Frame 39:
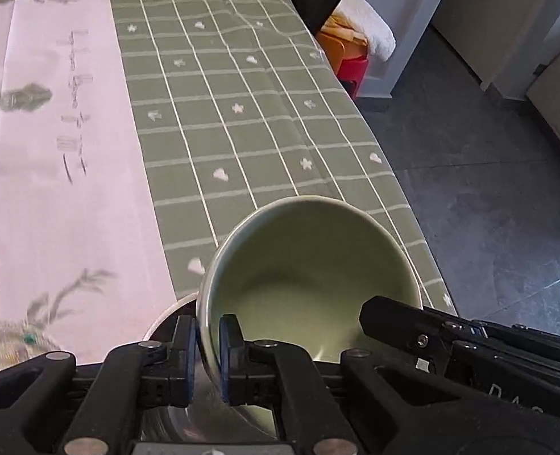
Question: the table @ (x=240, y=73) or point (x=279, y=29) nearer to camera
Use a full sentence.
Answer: Measured from the camera, the closer of the table @ (x=240, y=73) and point (x=279, y=29) is the table @ (x=240, y=73).

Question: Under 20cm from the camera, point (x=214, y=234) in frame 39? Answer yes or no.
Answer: No.

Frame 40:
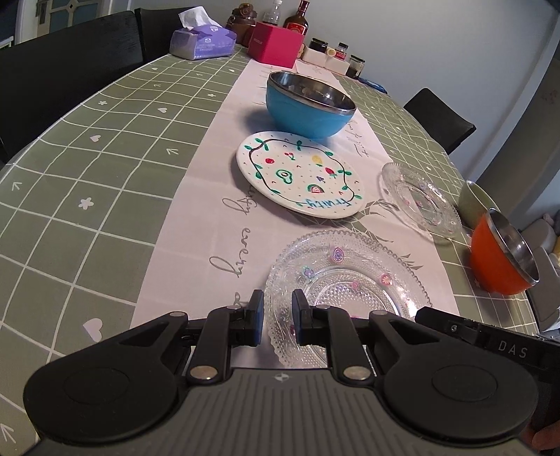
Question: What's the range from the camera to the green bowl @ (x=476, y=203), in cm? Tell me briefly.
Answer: The green bowl @ (x=476, y=203) lies at roughly 33.4cm from the camera.

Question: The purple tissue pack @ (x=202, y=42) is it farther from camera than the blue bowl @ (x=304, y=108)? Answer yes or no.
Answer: Yes.

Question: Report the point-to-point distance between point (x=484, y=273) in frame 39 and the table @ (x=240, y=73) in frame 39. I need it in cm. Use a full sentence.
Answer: The estimated distance from the table @ (x=240, y=73) in frame 39 to point (x=484, y=273) in frame 39 is 135.3cm.

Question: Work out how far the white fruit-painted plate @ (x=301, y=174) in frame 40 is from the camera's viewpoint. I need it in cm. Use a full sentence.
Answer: From the lens, the white fruit-painted plate @ (x=301, y=174) in frame 40 is about 27.9cm away.

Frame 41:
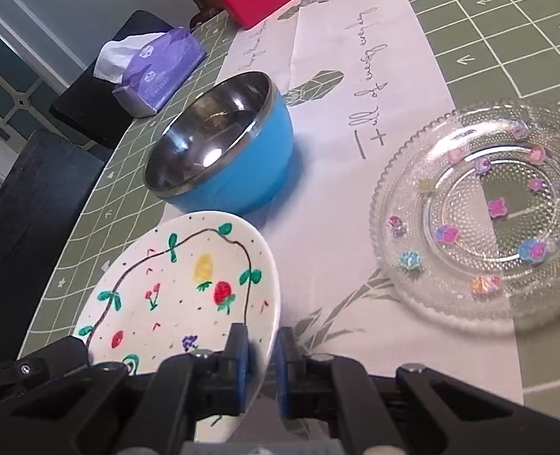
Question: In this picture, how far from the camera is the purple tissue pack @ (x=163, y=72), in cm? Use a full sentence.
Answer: Along the camera's viewing axis, the purple tissue pack @ (x=163, y=72) is 64.6cm out.

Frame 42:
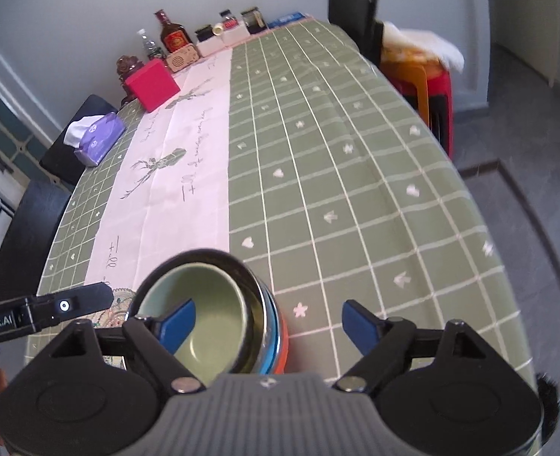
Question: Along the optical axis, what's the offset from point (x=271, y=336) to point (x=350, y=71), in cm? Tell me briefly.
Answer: The difference in camera distance, point (x=350, y=71) minus point (x=271, y=336), is 29.5cm.

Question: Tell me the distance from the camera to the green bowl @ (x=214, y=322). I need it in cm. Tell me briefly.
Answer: Measured from the camera, the green bowl @ (x=214, y=322) is 22.1cm away.

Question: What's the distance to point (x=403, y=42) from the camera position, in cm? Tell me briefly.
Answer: The depth of point (x=403, y=42) is 71.3cm.

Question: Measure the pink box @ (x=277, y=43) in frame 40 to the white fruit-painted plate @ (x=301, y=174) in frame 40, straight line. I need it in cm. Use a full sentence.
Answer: The direct distance between the pink box @ (x=277, y=43) in frame 40 and the white fruit-painted plate @ (x=301, y=174) in frame 40 works out to 57.2cm.

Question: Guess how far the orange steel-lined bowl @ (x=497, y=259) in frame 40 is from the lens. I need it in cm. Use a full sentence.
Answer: The orange steel-lined bowl @ (x=497, y=259) in frame 40 has a depth from the camera of 23.1cm.

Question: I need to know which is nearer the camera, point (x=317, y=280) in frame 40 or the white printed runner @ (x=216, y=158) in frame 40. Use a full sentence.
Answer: Weighing point (x=317, y=280) in frame 40 against the white printed runner @ (x=216, y=158) in frame 40 for camera distance, the nearer is point (x=317, y=280) in frame 40.

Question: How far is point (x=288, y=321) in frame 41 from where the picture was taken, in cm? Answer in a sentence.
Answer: The distance from the camera to point (x=288, y=321) in frame 41 comes out to 25.1cm.

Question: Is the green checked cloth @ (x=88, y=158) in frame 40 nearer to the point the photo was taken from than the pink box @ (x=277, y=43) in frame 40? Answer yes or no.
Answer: Yes.

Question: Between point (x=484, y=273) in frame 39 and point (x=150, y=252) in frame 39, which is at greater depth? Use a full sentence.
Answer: Of point (x=484, y=273) in frame 39 and point (x=150, y=252) in frame 39, the one with the larger depth is point (x=484, y=273) in frame 39.

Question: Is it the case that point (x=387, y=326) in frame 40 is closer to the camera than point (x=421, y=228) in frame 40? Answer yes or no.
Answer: Yes.

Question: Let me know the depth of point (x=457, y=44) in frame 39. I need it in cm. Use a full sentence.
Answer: The distance between the lens and point (x=457, y=44) in frame 39 is 242.2cm.

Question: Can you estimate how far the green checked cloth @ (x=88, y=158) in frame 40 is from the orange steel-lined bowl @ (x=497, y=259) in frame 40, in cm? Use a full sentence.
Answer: Measured point to point, the orange steel-lined bowl @ (x=497, y=259) in frame 40 and the green checked cloth @ (x=88, y=158) in frame 40 are 46.7cm apart.

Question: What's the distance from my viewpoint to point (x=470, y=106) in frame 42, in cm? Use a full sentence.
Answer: Seen from the camera, point (x=470, y=106) in frame 42 lies at a depth of 118.5cm.

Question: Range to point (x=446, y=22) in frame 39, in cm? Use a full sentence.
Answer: The distance between the lens and point (x=446, y=22) in frame 39 is 244.5cm.

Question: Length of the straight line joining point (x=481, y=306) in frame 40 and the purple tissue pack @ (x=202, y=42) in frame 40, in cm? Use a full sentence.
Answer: The distance of point (x=481, y=306) in frame 40 from the purple tissue pack @ (x=202, y=42) in frame 40 is about 73.6cm.

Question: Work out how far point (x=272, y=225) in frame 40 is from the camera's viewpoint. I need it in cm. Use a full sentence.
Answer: The image puts point (x=272, y=225) in frame 40 at a depth of 22.2cm.

